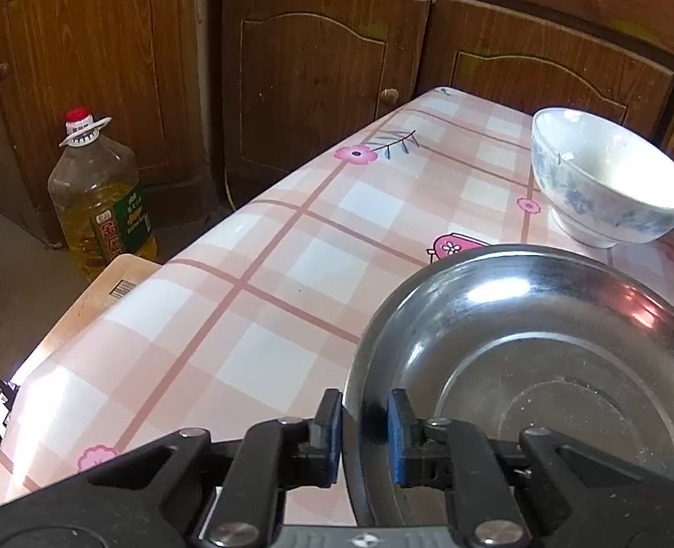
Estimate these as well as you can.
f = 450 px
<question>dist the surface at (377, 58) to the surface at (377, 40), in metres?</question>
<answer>Roughly 0.029m.</answer>
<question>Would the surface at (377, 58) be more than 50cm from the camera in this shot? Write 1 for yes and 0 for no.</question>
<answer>1</answer>
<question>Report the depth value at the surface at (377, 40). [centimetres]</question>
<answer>That's 61.6cm.</answer>
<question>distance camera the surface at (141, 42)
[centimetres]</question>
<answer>I'd estimate 67.3cm.</answer>
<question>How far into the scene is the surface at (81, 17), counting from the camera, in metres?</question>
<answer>It's roughly 0.594m from the lens.</answer>
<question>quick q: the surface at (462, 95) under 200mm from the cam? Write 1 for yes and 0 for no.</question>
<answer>0</answer>
